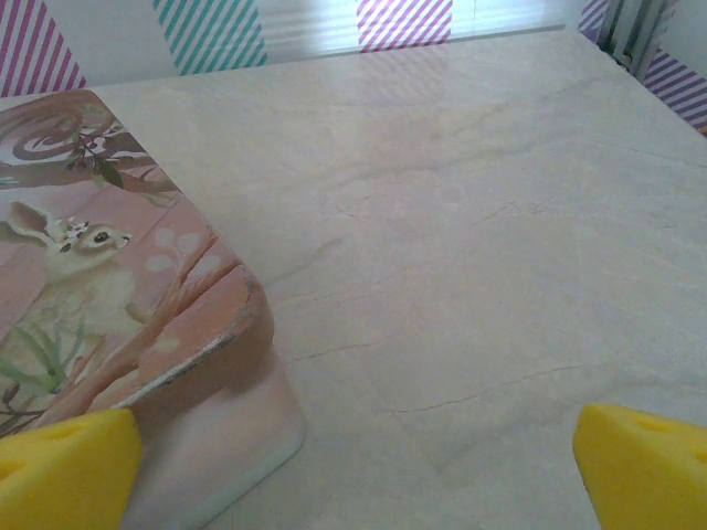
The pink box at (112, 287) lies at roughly 0.11 m from the camera.
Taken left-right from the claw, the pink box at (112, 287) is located 0.06 m to the left.
